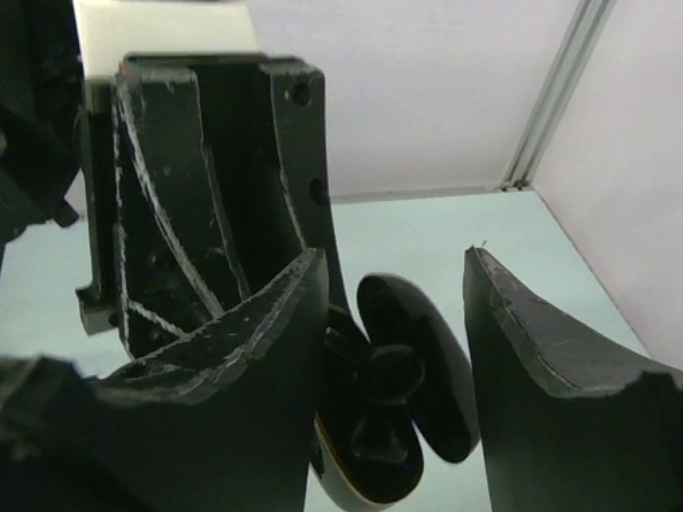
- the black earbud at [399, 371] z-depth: 5.5 in.
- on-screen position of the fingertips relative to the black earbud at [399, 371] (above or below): Above.
